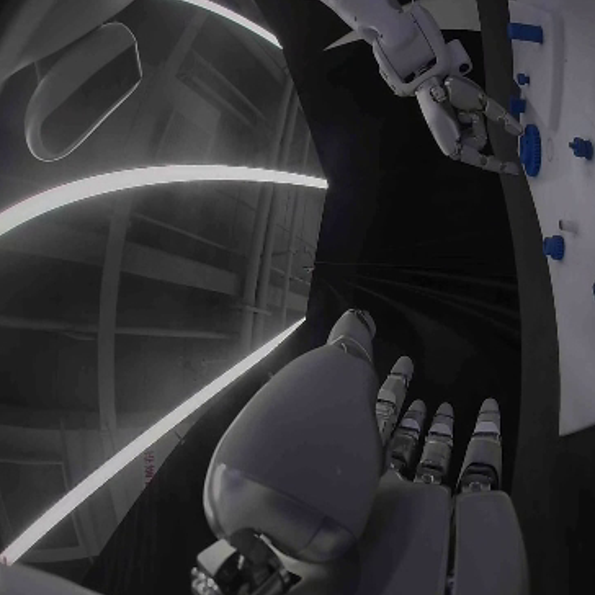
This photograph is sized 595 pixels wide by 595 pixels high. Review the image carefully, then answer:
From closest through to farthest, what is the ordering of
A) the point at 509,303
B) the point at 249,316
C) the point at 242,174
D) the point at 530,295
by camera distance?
the point at 530,295
the point at 509,303
the point at 242,174
the point at 249,316

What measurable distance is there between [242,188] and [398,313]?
2208 millimetres

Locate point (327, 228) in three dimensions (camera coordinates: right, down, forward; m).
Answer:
(0.200, -0.384, 1.520)

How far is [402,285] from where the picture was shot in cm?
100.9

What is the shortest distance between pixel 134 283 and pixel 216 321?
91.4 centimetres

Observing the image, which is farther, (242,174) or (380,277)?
(242,174)

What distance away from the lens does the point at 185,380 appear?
87.08 inches

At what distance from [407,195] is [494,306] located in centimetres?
71.6

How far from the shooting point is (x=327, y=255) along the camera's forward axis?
1434mm

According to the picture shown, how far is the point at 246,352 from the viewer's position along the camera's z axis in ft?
7.356

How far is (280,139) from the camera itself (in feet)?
8.663

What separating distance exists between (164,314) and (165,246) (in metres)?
0.520

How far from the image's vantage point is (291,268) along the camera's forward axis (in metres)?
2.563

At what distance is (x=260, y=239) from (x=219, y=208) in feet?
1.765

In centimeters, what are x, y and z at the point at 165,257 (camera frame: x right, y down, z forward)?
(-115.9, -30.2, 182.2)

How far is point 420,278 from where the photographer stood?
0.972 metres

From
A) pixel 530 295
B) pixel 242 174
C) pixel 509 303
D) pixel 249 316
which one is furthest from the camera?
pixel 249 316

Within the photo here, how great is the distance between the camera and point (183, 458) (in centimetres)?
72.8

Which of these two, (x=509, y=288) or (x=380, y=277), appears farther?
(x=380, y=277)

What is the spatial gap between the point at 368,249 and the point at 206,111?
2.254m

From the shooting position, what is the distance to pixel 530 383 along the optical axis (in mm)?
169

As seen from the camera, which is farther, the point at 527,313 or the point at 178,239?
the point at 178,239

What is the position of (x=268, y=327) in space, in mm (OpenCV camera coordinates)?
(-316, 261, 2465)
